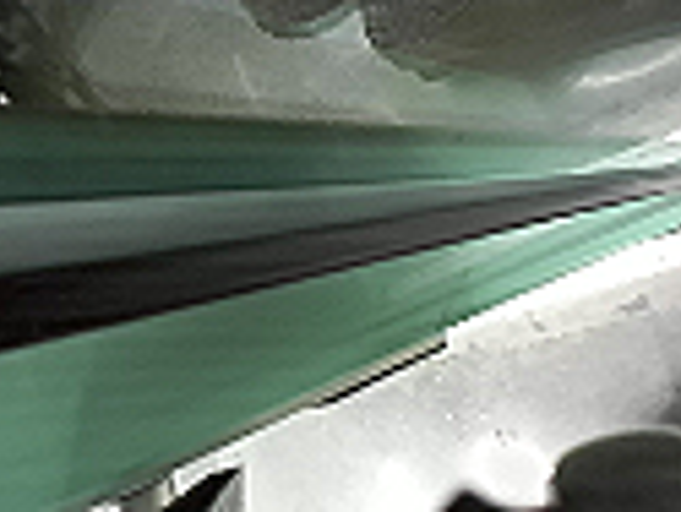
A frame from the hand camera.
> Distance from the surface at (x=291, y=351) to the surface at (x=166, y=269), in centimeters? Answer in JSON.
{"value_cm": 4.0}
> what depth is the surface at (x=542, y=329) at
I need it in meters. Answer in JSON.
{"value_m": 1.129}
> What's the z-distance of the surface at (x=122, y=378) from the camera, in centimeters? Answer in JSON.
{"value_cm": 9.7}
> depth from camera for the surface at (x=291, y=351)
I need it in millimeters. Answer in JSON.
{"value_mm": 127}
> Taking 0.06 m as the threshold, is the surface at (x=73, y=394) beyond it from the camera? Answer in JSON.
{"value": true}
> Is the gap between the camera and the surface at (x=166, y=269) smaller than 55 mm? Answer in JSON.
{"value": false}
